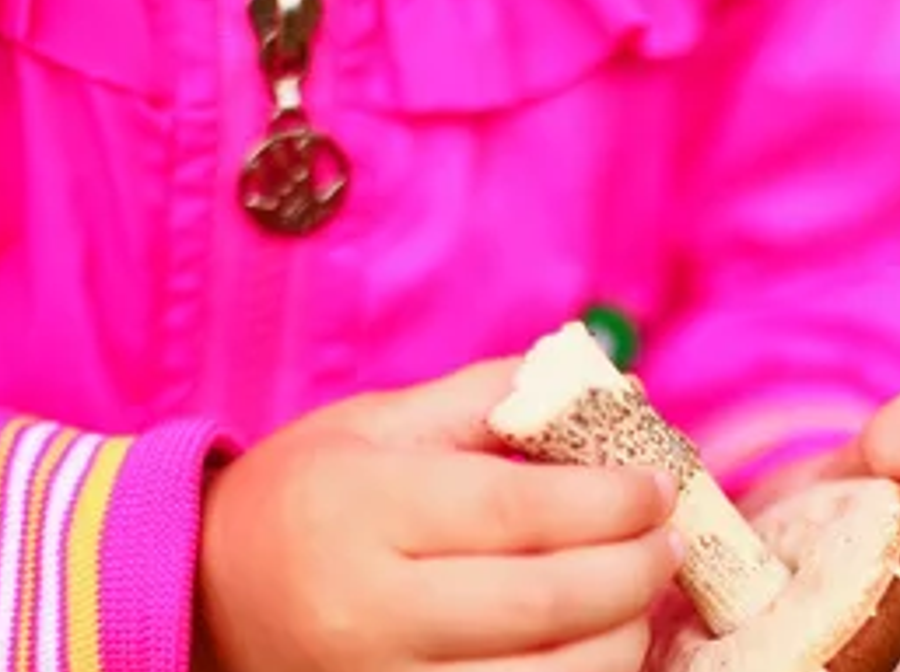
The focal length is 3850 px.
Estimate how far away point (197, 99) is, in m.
0.604
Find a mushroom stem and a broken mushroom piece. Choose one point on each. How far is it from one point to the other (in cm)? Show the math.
Mushroom stem: at (642, 439), depth ~ 57.9 cm
Broken mushroom piece: at (737, 572), depth ~ 59.2 cm
Difference across the image ~ 2.4 cm
Depth difference = 59.2 - 57.9 = 1.3 cm
Total distance = sqrt(difference across the image**2 + depth difference**2) = sqrt(2.4**2 + 1.3**2) = 2.7 cm
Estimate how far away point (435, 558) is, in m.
0.562
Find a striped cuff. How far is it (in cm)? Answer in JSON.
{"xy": [61, 621], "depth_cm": 58.4}
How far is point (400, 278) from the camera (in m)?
0.628
